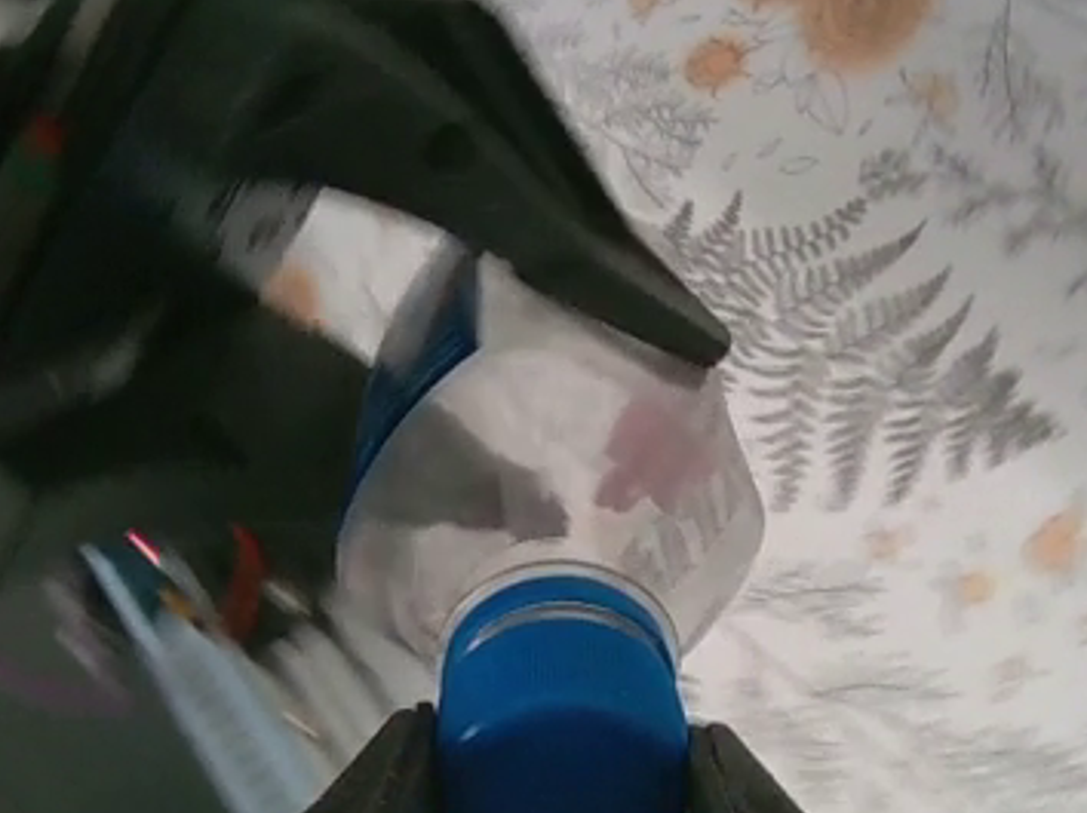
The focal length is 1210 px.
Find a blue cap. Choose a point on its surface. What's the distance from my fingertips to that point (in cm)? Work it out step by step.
Where the fingertips would meet: pixel (569, 739), depth ≈ 14.9 cm
Blue cap: pixel (563, 743), depth ≈ 13.3 cm
Ahead = object depth - fingertip depth = 13.3 - 14.9 = -1.6 cm
Right of the fingertips ≈ 0.0 cm
Down from the fingertips ≈ -0.2 cm
Distance = √(ahead² + right² + down²) = √((-1.6)² + 0.0² + (-0.2)²) = 1.6 cm
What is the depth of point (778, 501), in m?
0.399
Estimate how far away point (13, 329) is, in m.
0.155
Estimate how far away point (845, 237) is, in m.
0.397
